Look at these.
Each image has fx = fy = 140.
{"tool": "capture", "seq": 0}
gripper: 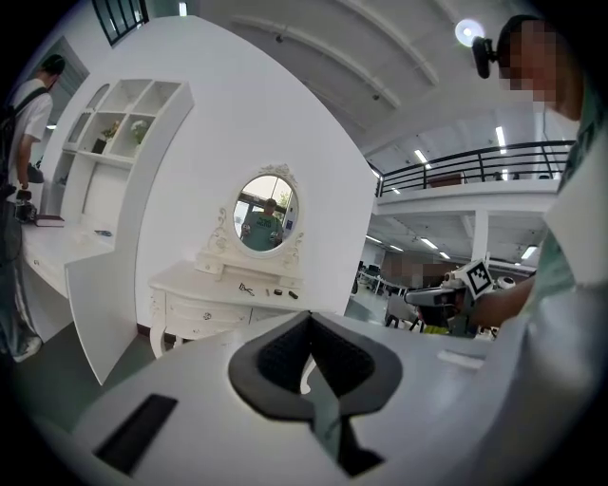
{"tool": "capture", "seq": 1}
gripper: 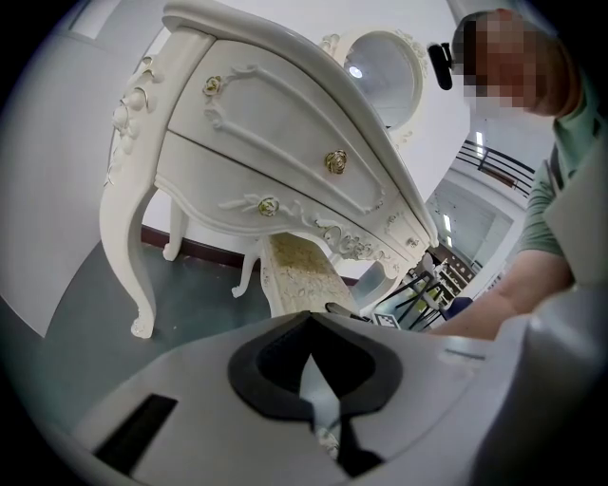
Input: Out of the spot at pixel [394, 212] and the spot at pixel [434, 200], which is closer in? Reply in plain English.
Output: That would be the spot at pixel [394, 212].
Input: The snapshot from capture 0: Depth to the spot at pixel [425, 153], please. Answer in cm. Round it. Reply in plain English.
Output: It's 369 centimeters away.
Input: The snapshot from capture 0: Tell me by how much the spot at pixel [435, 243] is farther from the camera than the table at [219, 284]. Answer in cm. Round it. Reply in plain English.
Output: Close to 309 centimeters.
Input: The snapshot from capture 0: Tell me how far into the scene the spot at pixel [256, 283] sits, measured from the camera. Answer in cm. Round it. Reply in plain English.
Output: About 88 centimeters.
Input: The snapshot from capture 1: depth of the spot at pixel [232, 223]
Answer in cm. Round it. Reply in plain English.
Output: Estimated at 18 centimeters.
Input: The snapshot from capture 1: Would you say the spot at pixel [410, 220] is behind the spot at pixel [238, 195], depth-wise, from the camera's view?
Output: Yes.
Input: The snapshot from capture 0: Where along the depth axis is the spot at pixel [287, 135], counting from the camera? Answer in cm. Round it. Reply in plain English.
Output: The spot at pixel [287, 135] sits about 101 centimeters away.
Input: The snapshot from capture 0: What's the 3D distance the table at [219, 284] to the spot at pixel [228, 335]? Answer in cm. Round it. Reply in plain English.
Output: My estimate is 77 centimeters.
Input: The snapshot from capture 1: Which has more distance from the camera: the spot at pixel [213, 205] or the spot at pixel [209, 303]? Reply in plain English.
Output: The spot at pixel [209, 303] is the farther one.
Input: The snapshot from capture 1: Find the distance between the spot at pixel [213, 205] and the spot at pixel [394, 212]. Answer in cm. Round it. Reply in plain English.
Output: Approximately 37 centimeters.
